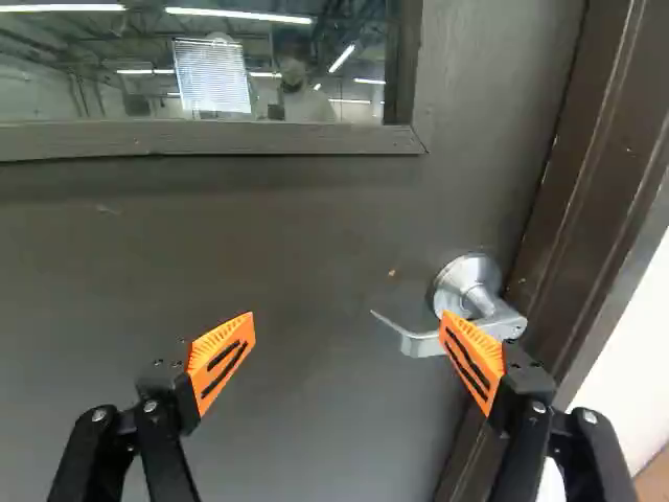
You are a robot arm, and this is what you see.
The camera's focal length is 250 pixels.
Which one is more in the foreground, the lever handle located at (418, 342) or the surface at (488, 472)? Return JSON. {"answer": "lever handle located at (418, 342)"}
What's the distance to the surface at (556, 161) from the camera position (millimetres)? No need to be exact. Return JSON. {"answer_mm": 235}
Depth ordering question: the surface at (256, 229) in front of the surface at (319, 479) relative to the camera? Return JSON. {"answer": true}
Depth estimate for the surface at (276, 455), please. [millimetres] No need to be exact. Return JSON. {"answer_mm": 318}
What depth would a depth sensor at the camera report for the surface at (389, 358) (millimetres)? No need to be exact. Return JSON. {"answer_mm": 303}
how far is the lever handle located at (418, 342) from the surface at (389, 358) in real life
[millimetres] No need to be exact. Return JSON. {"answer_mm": 106}
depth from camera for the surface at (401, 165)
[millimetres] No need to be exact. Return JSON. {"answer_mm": 211}
